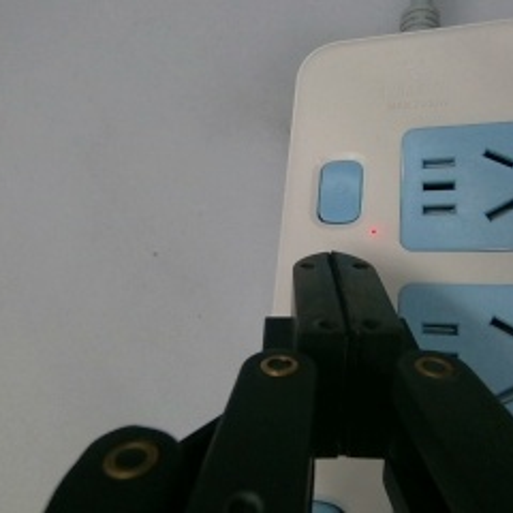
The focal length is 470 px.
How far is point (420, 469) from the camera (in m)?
0.061
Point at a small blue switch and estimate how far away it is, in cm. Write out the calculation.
Pixel: (338, 191)
Edges: (319, 192), (360, 192)
Size in the image = 360 - 319 = 41 px
Physical size ≈ 1.1 cm
Distance = focal length * physical size / size in the image = 470 * 1.1 / 41 = 12.6 cm
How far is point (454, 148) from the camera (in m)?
0.117
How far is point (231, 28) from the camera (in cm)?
19.1
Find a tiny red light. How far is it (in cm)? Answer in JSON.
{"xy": [375, 231], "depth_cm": 11.6}
